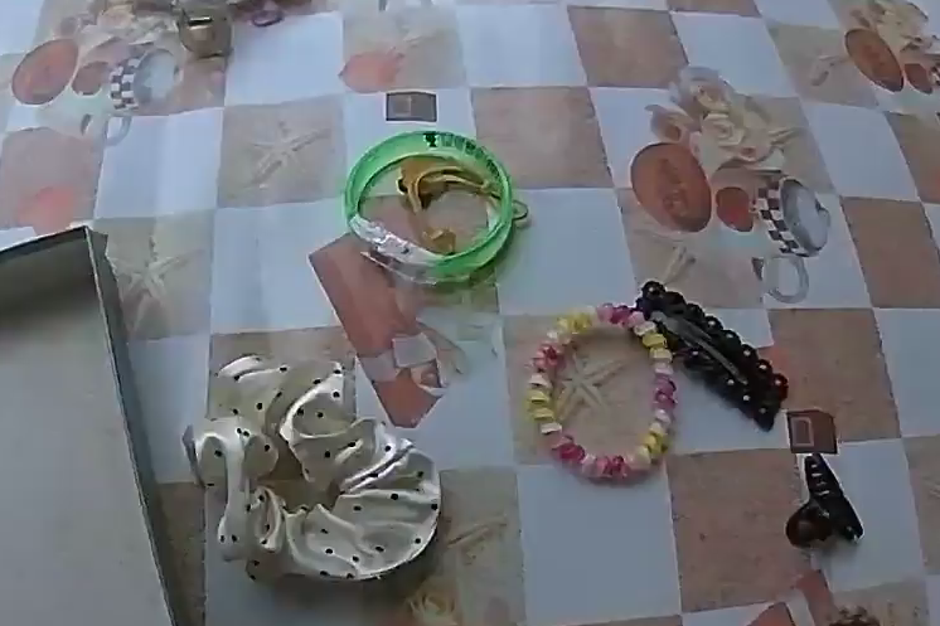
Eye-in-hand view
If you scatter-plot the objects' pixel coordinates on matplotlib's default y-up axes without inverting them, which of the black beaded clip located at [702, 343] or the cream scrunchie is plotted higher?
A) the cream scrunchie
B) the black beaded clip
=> A)
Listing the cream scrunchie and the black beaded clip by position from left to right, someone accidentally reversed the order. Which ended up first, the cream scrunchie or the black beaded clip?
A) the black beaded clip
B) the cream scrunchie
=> A)
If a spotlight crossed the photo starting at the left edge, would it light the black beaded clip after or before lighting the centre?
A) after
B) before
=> A)
